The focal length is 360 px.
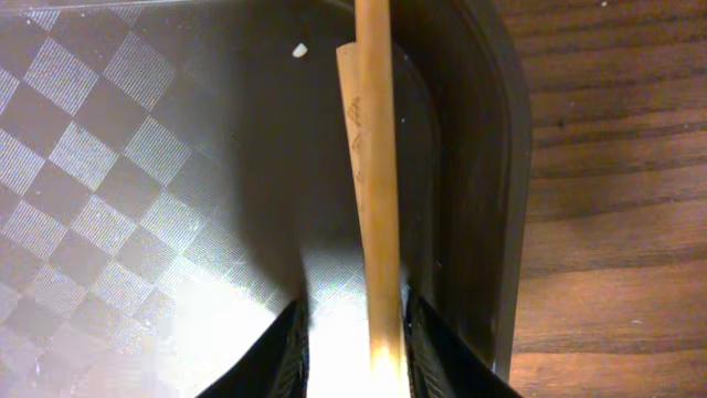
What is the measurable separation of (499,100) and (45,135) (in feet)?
0.35

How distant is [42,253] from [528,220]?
129 millimetres

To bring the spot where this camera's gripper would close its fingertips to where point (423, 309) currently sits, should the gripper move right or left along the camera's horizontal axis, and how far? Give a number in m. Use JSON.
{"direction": "right", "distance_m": 0.017}

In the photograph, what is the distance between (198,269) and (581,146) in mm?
104

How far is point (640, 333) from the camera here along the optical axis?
0.11 metres

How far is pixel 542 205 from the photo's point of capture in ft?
0.31

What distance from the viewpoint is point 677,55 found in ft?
0.27

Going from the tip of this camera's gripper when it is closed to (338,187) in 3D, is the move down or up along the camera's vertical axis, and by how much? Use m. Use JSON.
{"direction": "up", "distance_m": 0.037}

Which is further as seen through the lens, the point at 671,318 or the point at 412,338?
the point at 671,318

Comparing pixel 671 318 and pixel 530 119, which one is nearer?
pixel 530 119

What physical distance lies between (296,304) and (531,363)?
0.08 meters

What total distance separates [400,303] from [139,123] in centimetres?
7.6

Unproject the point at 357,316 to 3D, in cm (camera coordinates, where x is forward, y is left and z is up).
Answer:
(10.1, -0.2, -3.4)

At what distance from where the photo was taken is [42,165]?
8.7cm

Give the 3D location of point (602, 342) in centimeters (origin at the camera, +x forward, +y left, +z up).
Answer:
(10.8, -7.7, -4.4)

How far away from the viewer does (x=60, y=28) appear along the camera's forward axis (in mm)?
78

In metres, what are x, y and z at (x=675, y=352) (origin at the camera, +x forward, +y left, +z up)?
(0.110, -0.100, -0.048)

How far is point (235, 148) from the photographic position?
3.40 inches

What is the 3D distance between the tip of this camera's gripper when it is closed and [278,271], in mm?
24

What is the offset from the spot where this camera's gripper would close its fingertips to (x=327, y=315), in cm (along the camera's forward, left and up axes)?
(0.6, 0.6, 0.2)

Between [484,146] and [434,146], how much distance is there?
11mm

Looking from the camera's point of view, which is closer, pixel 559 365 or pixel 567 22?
pixel 567 22

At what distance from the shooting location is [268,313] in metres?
0.10

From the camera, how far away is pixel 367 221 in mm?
83

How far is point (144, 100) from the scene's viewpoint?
0.08m
